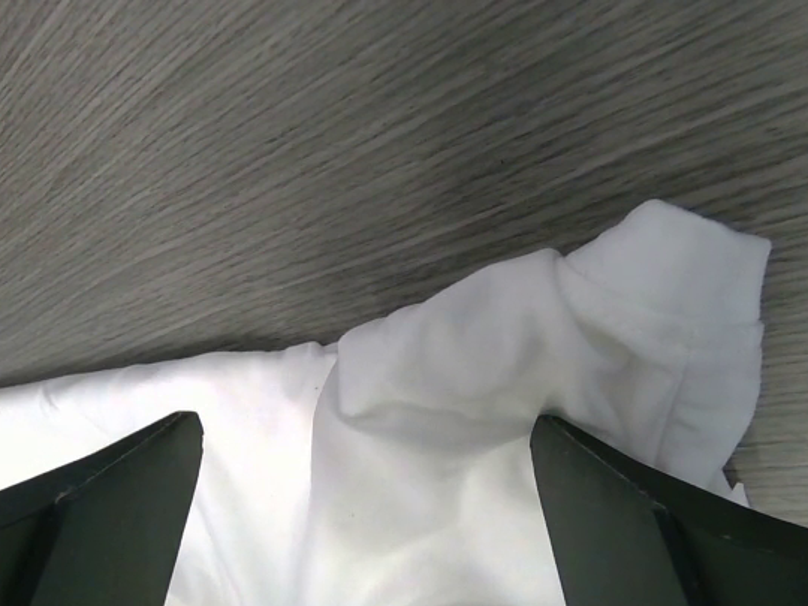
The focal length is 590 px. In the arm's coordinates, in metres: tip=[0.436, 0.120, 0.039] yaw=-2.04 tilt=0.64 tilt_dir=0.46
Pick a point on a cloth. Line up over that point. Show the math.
Cloth: at (367, 539)
Spot straight below the gripper: (392, 401)
Error right in the image ≈ -0.009 m
Error up in the image ≈ -0.058 m
Image right, in the arm's axes = (cos(yaw), sin(yaw)) = (cos(-2.04), sin(-2.04)) = (-0.452, -0.892)
Image up, in the arm's axes = (-sin(yaw), cos(yaw)) = (0.892, -0.452)
Move = error right × image right + error up × image up = -0.009 × (-0.452, -0.892) + (-0.058) × (0.892, -0.452) = (-0.048, 0.034) m
Goal = tip + move = (0.436, 0.120) + (-0.048, 0.034) = (0.388, 0.154) m
Distance to move = √((-0.048)² + 0.034²) = 0.059 m
Lined up before moving (within 0.02 m)? 0.059 ≥ 0.02, so no
